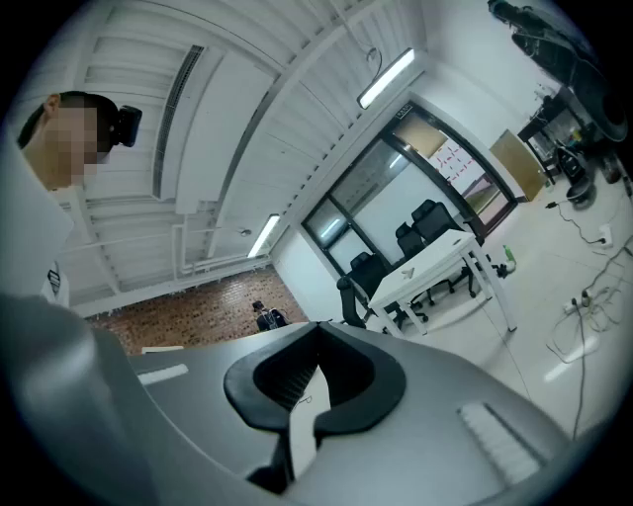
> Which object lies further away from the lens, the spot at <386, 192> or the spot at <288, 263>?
The spot at <288, 263>.
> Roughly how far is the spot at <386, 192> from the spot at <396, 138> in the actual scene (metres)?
Around 1.0 m.
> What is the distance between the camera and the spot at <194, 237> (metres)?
Around 2.0 m.
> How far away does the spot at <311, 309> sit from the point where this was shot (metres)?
Around 3.4 m.
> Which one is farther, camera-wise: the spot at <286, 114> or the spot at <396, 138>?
The spot at <396, 138>.
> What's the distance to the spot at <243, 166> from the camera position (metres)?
Around 1.5 m.
